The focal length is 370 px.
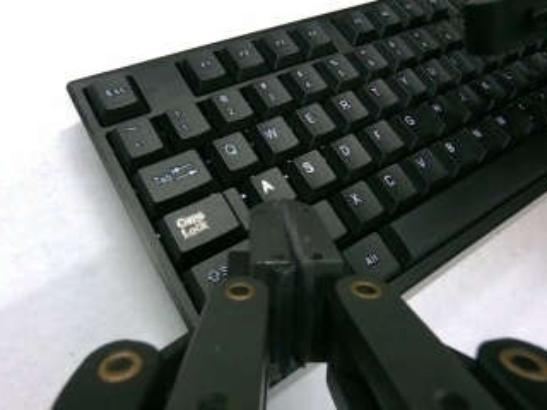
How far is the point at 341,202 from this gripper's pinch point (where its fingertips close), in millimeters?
36

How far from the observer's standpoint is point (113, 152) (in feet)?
0.421

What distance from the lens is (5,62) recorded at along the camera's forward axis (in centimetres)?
15.2

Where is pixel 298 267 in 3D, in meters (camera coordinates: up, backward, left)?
(-0.013, -0.077, -0.005)

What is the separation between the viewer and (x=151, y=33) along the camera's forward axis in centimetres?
18.0

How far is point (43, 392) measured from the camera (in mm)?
105

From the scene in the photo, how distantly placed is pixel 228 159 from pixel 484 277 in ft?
0.395

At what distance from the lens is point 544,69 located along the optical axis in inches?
8.22

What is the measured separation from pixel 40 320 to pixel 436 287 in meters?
0.147

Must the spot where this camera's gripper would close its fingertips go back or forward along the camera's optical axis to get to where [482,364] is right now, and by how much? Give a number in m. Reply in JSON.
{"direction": "back", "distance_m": 0.057}

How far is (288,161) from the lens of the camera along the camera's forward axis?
0.145 meters

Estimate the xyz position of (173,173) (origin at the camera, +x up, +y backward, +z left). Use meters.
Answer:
(0.011, -0.126, 0.035)

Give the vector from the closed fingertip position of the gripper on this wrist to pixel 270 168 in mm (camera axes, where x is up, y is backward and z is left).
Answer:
(22, -28, 3)

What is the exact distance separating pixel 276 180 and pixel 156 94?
2.29 inches

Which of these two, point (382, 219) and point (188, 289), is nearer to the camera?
point (188, 289)

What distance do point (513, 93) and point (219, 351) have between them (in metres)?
0.206

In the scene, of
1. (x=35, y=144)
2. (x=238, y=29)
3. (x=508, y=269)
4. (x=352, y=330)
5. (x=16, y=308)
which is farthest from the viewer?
(x=238, y=29)

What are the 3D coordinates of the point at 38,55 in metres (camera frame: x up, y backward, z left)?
(0.067, -0.158, 0.105)

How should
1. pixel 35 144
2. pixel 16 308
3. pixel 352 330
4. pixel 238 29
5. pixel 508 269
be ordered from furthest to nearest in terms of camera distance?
pixel 238 29 > pixel 508 269 > pixel 35 144 > pixel 16 308 > pixel 352 330

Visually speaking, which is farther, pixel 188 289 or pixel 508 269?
pixel 508 269

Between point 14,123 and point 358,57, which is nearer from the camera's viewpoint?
point 14,123

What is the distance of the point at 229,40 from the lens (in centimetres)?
16.3

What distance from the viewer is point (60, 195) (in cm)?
13.3

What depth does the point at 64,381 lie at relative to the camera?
0.107m

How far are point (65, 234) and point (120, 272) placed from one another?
0.024 meters

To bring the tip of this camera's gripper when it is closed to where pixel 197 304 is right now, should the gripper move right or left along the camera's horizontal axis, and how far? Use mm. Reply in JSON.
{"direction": "left", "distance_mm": 26}

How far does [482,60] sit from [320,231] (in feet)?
0.554
